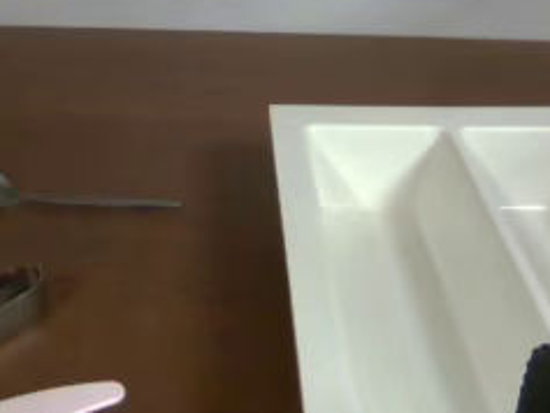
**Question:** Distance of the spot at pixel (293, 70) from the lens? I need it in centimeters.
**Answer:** Somewhere near 56.2 cm.

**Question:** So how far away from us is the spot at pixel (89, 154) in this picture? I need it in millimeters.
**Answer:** It's 458 mm away.

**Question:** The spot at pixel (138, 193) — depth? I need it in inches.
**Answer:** It's about 16.8 in away.

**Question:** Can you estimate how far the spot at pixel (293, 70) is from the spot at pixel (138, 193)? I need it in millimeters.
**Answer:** About 189 mm, straight-line.

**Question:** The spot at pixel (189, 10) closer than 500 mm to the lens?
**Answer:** no

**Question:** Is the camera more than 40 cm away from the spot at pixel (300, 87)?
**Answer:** yes

